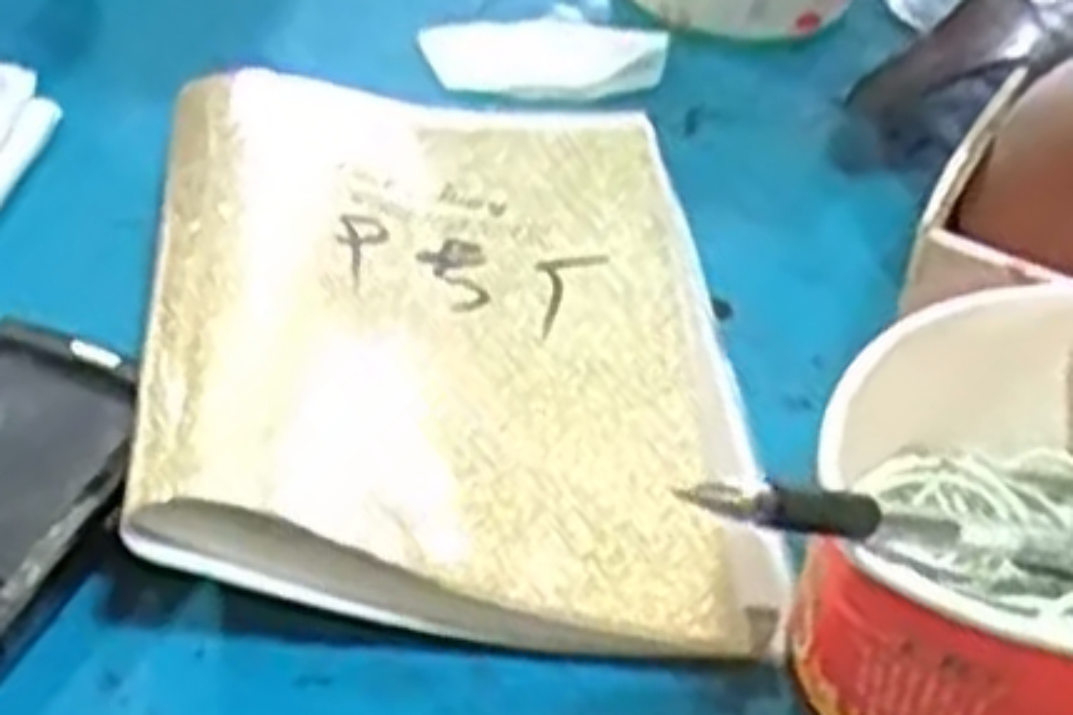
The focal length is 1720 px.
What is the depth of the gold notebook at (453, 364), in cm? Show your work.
Edge pixels: (121, 536), (778, 536)
True span: about 20.0 cm
Apparent span = 778 - 121 = 657 px
Depth = focal length * true span / apparent span = 1720 * 20.0 / 657 = 52.4 cm
